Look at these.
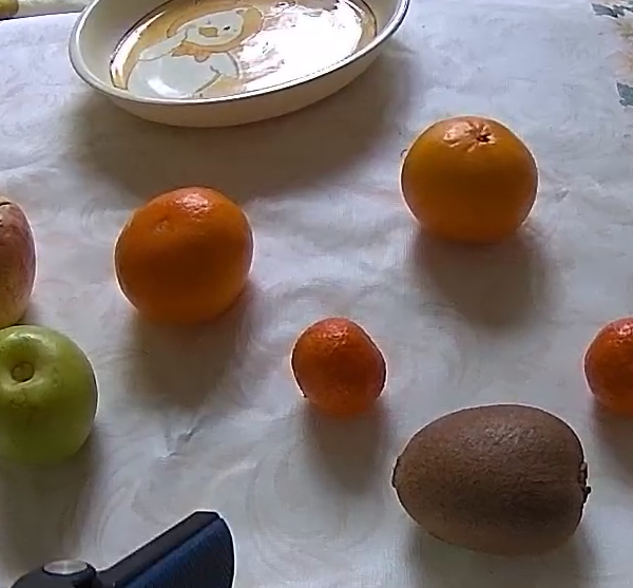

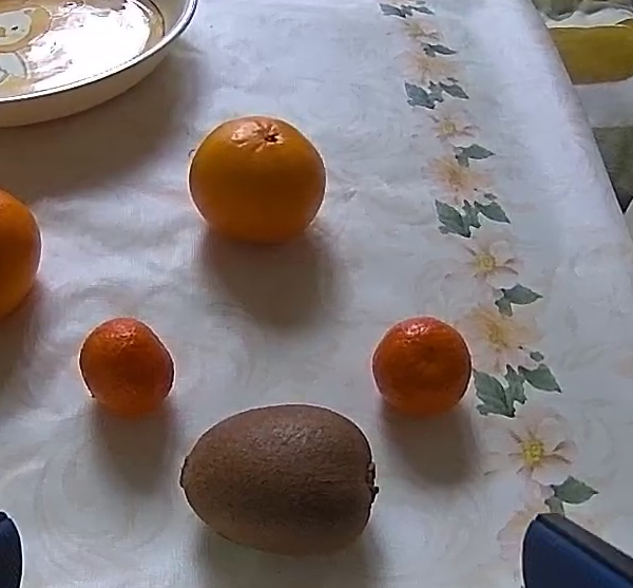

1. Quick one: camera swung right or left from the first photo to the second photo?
right
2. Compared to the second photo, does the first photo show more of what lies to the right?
no
